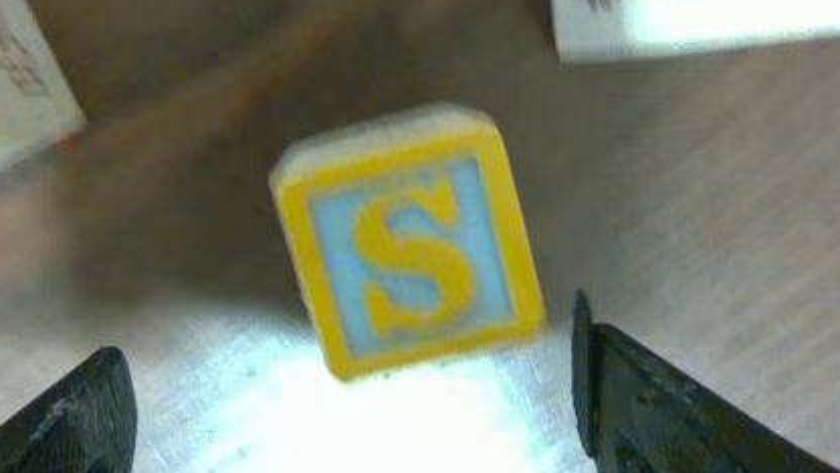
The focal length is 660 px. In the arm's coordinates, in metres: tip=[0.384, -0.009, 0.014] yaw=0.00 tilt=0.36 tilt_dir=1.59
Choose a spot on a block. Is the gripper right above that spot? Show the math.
Block: pixel (394, 193)
Going straight down, the gripper lands at: (341, 342)
Gap right in the image: about 0.007 m
Gap up in the image: about 0.031 m
Image right, in the arm's axes = (cos(yaw), sin(yaw)) = (cos(0.00), sin(0.00)) = (1.000, 0.000)
Image up, in the arm's axes = (-sin(yaw), cos(yaw)) = (0.000, 1.000)
Move = gap right * image right + gap up * image up = 0.007 * (1.000, 0.000) + 0.031 * (0.000, 1.000) = (0.007, 0.031) m
Goal = tip + move = (0.384, -0.009) + (0.007, 0.031) = (0.391, 0.022) m
Length of the move = sqrt(0.007^2 + 0.031^2) = 0.032 m
Lined up (within 0.02 m)? 0.032 >= 0.02, so no
